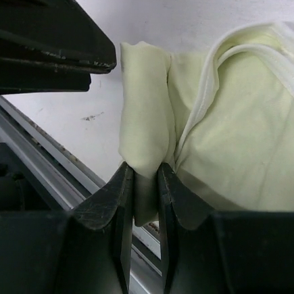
Input: Robot, is the crumpled pale yellow-green brief at column 258, row 144 under 10 cm from your finger tips? Yes or no?
Output: Yes
